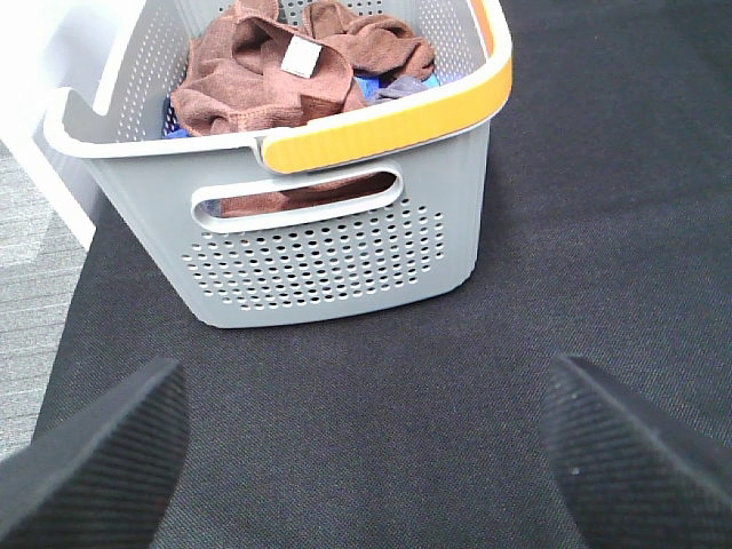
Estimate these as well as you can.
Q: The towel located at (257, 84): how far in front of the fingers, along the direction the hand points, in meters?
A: 0.417
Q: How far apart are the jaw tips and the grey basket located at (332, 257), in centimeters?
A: 25.3
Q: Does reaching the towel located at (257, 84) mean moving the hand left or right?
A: left
